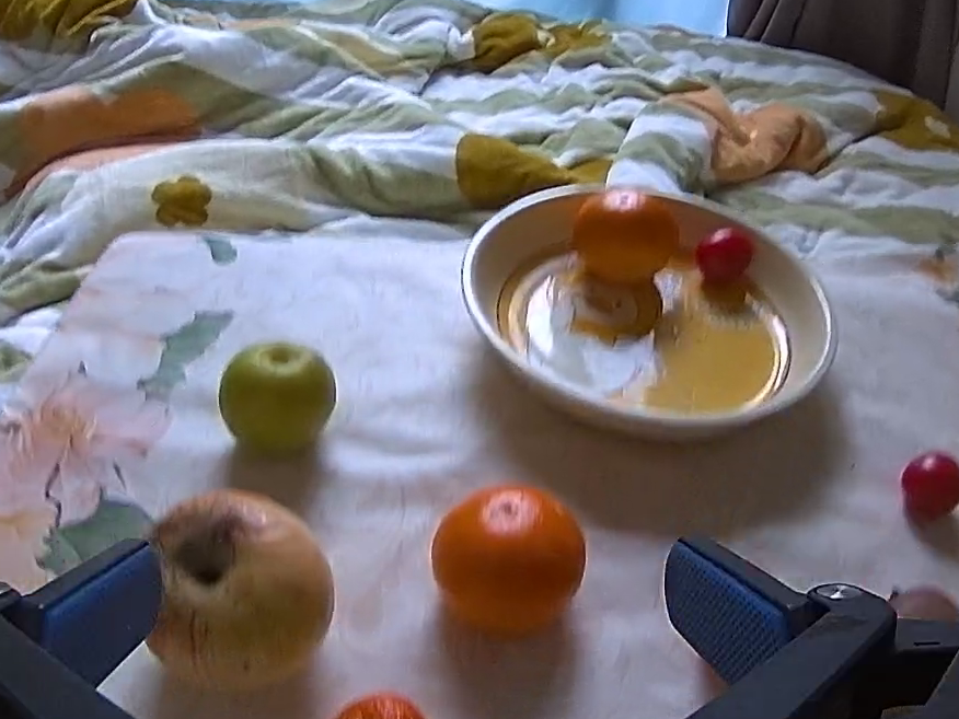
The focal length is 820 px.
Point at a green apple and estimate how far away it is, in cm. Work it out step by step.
Position in the image: (276, 389)
Edges: (218, 397), (335, 397)
Apparent size = 335 - 218 = 117 px
True size ≈ 5.1 cm
Distance = focal length * true size / apparent size = 820 * 5.1 / 117 = 35.7 cm
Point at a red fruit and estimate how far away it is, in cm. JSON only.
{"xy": [933, 483], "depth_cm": 32.1}
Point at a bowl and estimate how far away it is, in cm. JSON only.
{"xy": [531, 231], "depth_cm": 46.6}
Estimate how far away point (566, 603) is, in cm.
29.0
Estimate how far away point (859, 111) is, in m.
1.033
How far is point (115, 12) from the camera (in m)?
1.017
